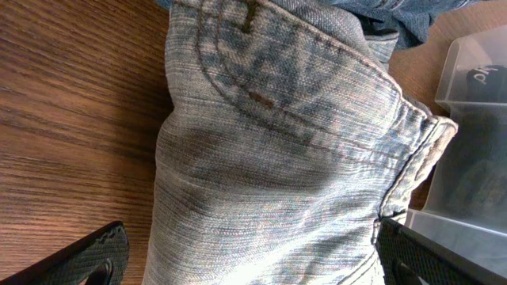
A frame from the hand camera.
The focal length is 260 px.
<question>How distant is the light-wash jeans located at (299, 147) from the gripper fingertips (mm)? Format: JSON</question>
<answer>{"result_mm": 37}</answer>
